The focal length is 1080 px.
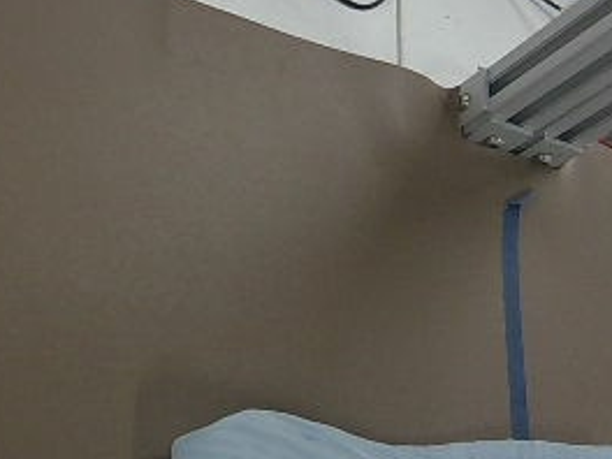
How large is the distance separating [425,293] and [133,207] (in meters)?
0.151

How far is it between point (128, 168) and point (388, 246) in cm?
13.5

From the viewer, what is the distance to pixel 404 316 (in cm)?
51.3

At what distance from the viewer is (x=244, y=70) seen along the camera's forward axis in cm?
51.8

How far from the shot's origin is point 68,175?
0.447 metres

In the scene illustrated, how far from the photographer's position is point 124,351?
16.99 inches

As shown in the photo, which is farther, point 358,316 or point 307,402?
point 358,316

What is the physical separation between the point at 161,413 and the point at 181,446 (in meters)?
0.017

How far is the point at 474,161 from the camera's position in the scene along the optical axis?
573 millimetres

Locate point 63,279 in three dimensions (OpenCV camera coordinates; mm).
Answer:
(-98, 20, 429)

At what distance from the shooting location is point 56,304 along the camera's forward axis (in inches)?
16.67

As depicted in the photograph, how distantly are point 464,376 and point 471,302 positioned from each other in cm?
3.9

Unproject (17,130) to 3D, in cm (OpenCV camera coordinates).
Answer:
(-12.1, -4.1, 44.2)

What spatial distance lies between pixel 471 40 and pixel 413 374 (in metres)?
0.344

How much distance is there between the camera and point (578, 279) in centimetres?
58.2

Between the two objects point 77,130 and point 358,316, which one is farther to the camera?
point 358,316

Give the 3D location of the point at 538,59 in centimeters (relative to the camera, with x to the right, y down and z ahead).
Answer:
(11.3, -8.3, 53.6)

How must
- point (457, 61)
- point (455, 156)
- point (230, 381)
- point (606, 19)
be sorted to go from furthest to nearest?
point (457, 61) > point (455, 156) > point (606, 19) > point (230, 381)

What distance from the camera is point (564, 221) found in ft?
1.946

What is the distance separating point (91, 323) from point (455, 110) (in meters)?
0.242

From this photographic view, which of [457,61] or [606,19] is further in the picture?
[457,61]

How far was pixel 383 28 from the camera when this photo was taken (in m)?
0.734

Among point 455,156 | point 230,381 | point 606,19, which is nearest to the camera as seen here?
point 230,381
